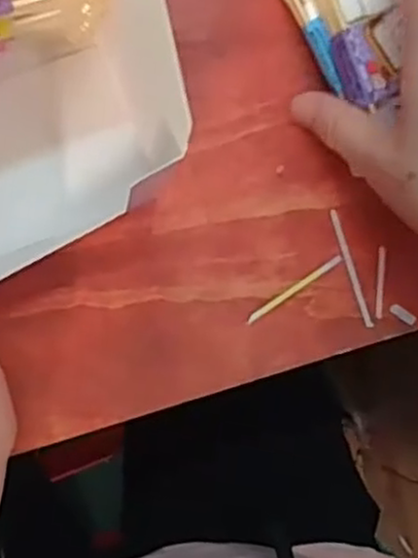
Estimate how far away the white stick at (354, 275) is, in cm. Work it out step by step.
Opposite edges: (330, 210), (371, 328)
Actual size ~ 6.6 cm
Size in pixels = sqrt((371 - 330)**2 + (328 - 210)**2) = 125 px
Focal length ~ 740 px
Distance from the camera = focal length * actual size / size in pixels = 740 * 6.6 / 125 = 39.1 cm
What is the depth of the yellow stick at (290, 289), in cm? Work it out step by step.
Opposite edges: (247, 323), (340, 257)
Actual size ~ 6.0 cm
Size in pixels = sqrt((340 - 247)**2 + (323 - 257)**2) = 114 px
Distance from the camera = focal length * actual size / size in pixels = 740 * 6.0 / 114 = 38.9 cm
